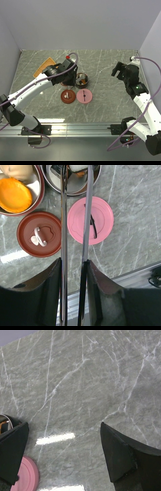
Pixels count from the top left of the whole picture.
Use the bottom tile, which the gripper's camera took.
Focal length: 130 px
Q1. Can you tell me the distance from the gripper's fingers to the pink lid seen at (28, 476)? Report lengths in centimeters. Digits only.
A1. 28.9

